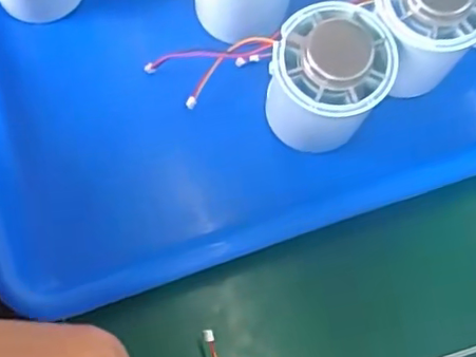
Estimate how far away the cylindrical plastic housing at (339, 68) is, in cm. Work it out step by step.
Opposite edges: (330, 2), (330, 151)
Real size ≈ 7.3 cm
Size in the image = 151 - 2 = 149 px
Focal length ≈ 620 px
Depth = focal length · real size / size in the image = 620 · 7.3 / 149 = 30.4 cm
